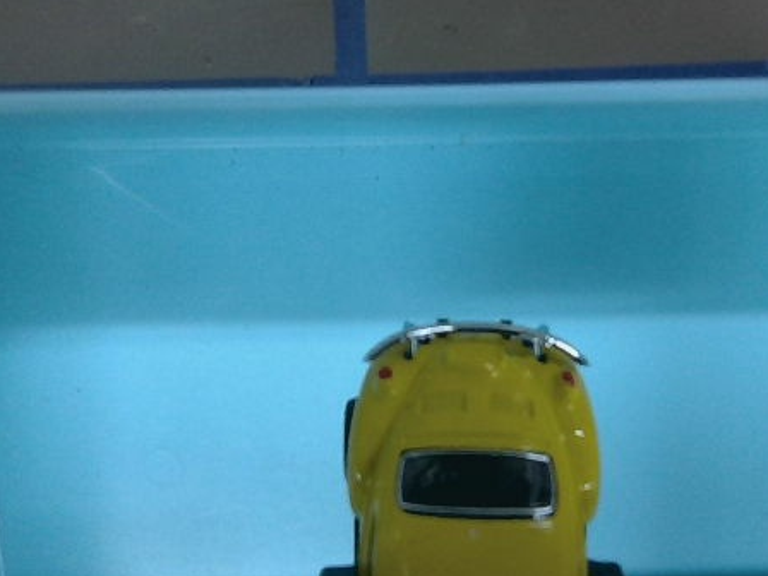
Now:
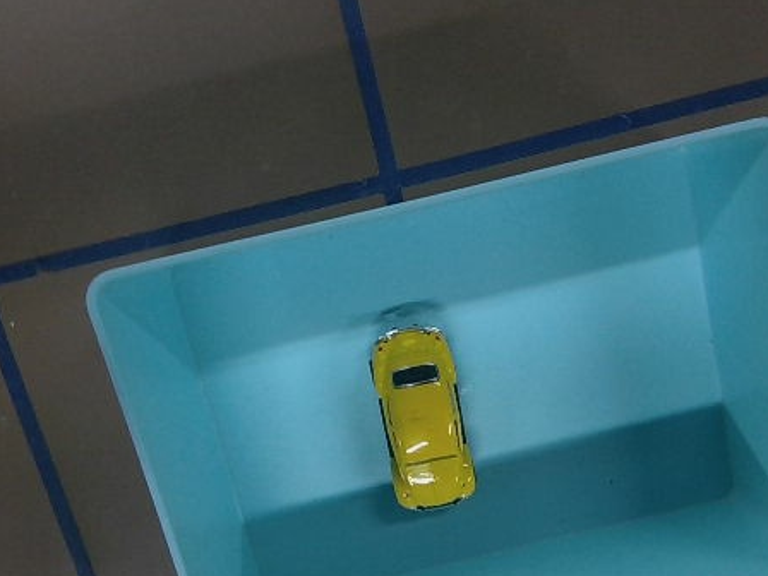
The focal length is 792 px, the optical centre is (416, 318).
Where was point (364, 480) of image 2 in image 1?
[215, 572]
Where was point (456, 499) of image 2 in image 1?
out of view
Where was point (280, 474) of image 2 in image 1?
[81, 533]
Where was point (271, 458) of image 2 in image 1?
[71, 505]
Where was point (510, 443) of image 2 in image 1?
hidden
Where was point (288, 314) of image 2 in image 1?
[138, 278]
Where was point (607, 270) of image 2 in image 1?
[684, 317]
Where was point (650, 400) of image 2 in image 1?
[704, 542]
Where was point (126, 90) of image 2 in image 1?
out of view
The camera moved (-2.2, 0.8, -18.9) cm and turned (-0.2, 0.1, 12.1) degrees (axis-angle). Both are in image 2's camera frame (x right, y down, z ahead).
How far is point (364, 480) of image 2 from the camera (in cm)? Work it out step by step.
In image 1: (215, 572)
Lens distortion: small
Corrected for the turn = (215, 572) rotated by (0.2, -0.1, -12.1) degrees = (271, 606)
Disparity in y = 606 − 480 = 126 px
Pixels from centre = 606 − 318 = 288 px
Depth = (focal length × move down − pixels from centre × move ahead) / disparity = (792 × 0.8 − 288 × (-18.9)) / 126 = (633.6 − (-5443.2)) / 126 = 6076.8 / 126 = 48.2 cm
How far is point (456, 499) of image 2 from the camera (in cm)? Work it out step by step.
In image 1: out of view, so can't triangulate
Estimated depth ≈ 46.5 cm
